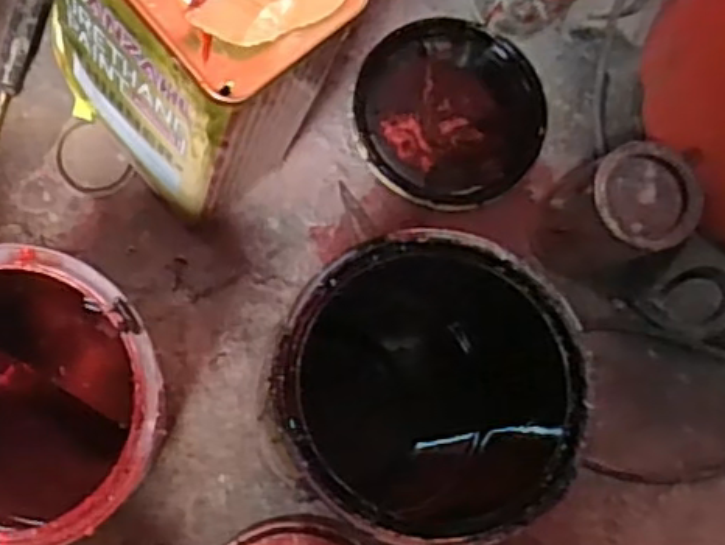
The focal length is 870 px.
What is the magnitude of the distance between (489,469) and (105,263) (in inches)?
12.24

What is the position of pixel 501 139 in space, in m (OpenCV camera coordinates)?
(0.101, -0.103, 0.721)

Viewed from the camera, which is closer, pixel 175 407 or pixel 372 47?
pixel 175 407

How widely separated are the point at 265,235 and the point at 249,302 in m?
0.05

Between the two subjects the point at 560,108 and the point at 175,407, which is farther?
the point at 560,108

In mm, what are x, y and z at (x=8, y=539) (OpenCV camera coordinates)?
(-182, 138, 421)

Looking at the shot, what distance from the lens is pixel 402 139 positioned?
0.70 meters

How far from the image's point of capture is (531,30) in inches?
28.88

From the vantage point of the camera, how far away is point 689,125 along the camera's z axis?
0.65m

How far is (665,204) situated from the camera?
2.115 feet

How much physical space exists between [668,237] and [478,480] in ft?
0.68

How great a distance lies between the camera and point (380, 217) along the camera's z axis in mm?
695

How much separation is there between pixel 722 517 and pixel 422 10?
1.469 ft

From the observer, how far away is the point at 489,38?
0.73 metres

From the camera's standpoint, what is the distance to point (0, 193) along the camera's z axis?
0.63 m

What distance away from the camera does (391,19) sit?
724 mm

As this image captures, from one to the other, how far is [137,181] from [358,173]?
6.80 inches

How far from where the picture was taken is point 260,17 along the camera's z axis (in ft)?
1.43

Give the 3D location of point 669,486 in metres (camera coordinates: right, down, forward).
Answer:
(0.219, 0.160, 0.708)

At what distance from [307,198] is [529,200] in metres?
0.17

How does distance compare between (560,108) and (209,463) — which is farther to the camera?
(560,108)
